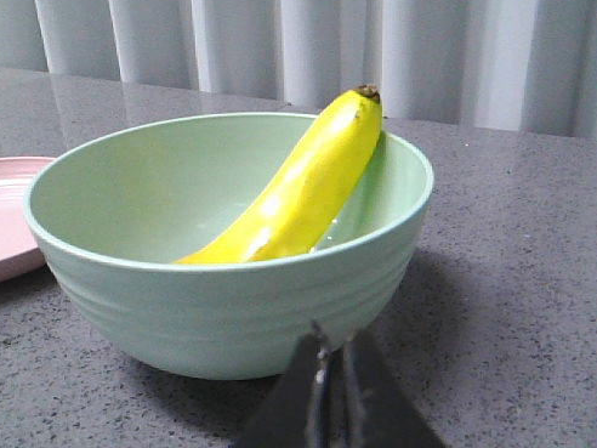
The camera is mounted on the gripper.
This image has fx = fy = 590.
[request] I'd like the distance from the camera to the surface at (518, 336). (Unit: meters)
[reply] about 0.32 meters
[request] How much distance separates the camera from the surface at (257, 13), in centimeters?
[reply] about 73 centimeters
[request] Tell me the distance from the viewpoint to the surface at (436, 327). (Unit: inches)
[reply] about 13 inches
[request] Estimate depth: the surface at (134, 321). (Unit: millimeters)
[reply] about 237 millimeters
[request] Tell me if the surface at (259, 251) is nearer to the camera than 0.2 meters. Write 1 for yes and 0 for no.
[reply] 0
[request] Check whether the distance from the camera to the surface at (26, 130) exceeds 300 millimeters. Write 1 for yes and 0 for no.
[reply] 1
